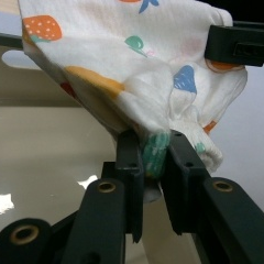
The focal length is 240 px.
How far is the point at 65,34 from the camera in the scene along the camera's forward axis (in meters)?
0.123

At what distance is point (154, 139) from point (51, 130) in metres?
0.220

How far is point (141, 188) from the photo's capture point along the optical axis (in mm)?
80

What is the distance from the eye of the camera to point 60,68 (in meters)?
0.104

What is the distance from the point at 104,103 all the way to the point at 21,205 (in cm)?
17.8

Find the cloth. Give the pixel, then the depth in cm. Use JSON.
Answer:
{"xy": [150, 99], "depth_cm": 9.6}

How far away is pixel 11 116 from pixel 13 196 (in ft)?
0.307

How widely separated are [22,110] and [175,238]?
220 millimetres

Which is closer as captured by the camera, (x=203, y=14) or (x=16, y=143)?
(x=203, y=14)

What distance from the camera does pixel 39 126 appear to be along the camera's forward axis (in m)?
0.282

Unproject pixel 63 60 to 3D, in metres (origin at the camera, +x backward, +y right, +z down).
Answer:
(-0.105, -0.030, -0.031)

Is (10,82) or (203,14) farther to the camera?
(10,82)

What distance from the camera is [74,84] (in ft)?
0.351

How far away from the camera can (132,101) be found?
0.306 feet

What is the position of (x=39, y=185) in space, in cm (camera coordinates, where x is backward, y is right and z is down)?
(-24.9, -9.8, 5.6)

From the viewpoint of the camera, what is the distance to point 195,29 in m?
0.166

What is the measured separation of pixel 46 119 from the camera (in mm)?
291

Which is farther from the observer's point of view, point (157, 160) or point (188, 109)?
point (188, 109)
